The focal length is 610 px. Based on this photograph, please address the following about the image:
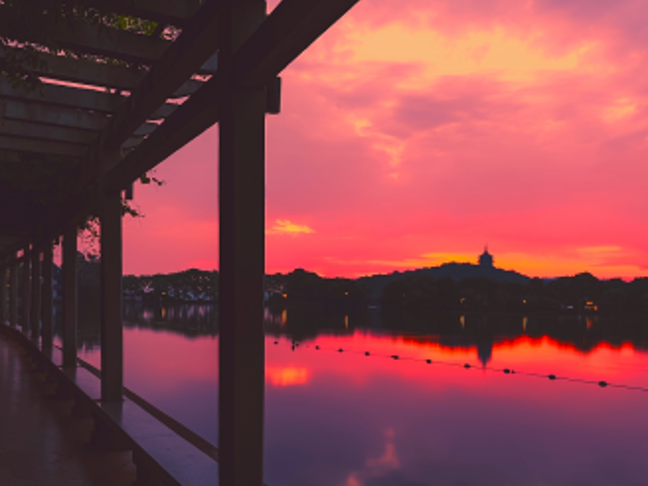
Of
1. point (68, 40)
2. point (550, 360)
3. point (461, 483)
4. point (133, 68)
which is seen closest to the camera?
point (68, 40)

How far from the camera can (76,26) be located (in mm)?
3941

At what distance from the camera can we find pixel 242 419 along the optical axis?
307 cm

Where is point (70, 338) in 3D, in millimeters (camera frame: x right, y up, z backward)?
(-3518, -1329, -8379)

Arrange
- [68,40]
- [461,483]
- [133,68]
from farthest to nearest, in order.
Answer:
[461,483] → [133,68] → [68,40]

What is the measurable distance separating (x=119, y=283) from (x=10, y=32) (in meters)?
2.92

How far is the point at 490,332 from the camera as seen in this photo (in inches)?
2526

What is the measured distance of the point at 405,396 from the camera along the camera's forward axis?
24317mm

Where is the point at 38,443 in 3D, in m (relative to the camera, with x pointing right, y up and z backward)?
(-2.93, -2.06, -6.20)

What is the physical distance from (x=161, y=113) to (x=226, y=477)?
3.41 meters

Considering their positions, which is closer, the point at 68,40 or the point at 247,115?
the point at 247,115

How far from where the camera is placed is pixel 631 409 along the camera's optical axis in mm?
23850

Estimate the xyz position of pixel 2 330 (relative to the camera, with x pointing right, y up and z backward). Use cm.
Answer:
(-1071, -294, -2016)

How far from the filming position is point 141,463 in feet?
14.7

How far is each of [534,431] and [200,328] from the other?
45.0 metres

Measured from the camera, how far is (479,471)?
1449 cm

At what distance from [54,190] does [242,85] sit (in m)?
5.62

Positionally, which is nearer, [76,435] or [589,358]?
[76,435]

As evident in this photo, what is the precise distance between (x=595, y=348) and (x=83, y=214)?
166 ft

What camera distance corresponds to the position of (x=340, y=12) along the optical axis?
246 cm

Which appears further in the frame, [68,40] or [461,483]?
[461,483]

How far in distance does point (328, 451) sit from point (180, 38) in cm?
1376

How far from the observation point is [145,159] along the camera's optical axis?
4824mm
